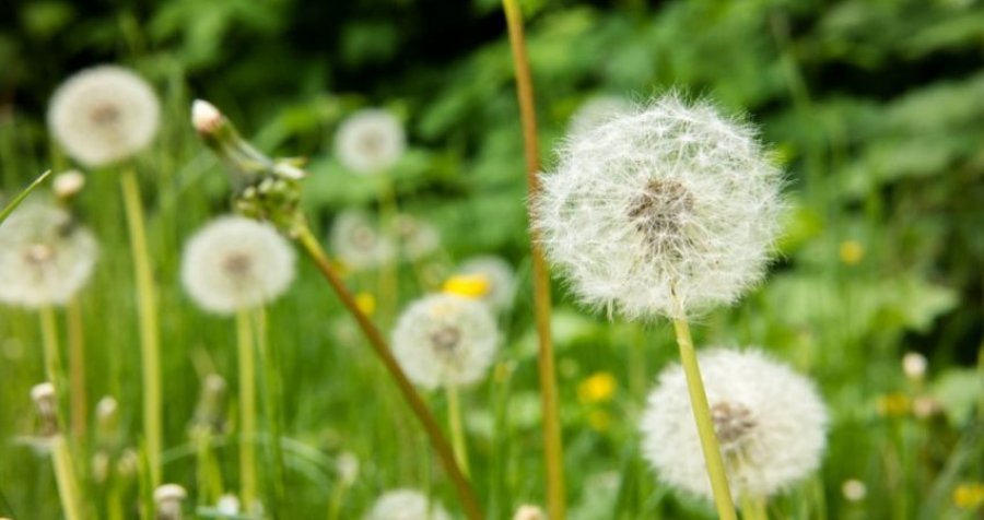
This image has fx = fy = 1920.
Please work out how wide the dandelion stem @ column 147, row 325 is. I'd estimate 0.6 centimeters.
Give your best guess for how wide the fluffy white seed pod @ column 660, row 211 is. 4.3 centimeters or so.
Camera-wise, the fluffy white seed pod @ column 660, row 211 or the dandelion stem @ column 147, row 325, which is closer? That would be the fluffy white seed pod.
